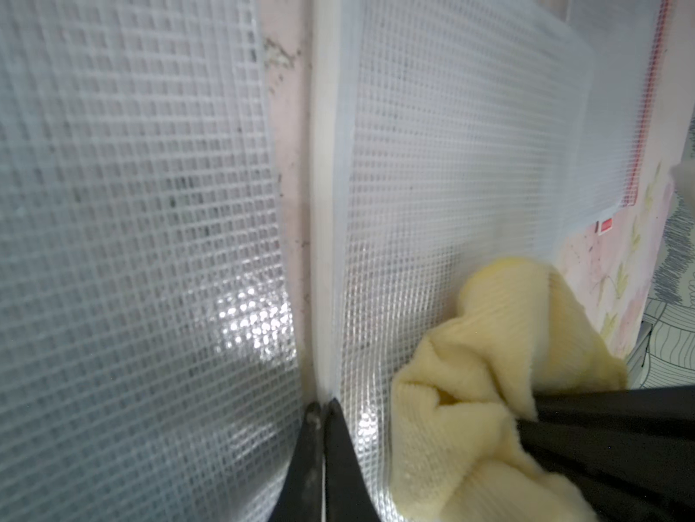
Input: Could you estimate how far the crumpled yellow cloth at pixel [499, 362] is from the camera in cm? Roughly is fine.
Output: 10 cm
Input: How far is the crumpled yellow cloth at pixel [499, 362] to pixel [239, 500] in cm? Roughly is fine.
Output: 9 cm
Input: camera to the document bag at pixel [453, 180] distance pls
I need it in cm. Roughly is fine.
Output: 11 cm
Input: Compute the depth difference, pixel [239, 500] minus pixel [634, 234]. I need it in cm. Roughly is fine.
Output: -23 cm
